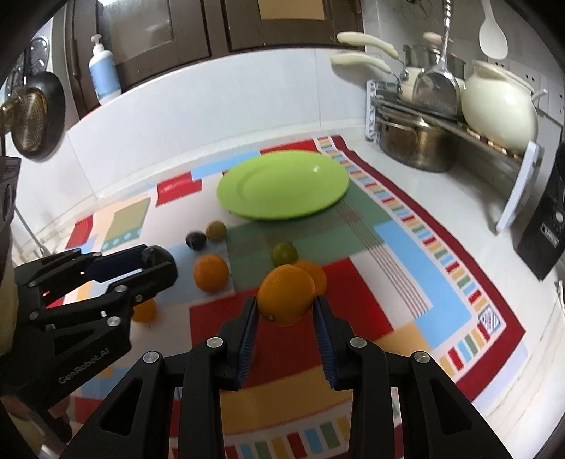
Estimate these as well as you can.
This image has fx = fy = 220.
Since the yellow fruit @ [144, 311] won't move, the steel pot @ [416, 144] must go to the left in the image to meet it.
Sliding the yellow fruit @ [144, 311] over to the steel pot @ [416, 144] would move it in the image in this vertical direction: up.
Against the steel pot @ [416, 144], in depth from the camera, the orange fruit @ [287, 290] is closer.
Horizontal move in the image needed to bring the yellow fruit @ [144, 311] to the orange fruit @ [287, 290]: right.
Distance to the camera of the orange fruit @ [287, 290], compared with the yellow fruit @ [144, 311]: closer.
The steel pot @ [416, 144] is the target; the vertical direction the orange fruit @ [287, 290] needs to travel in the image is up.
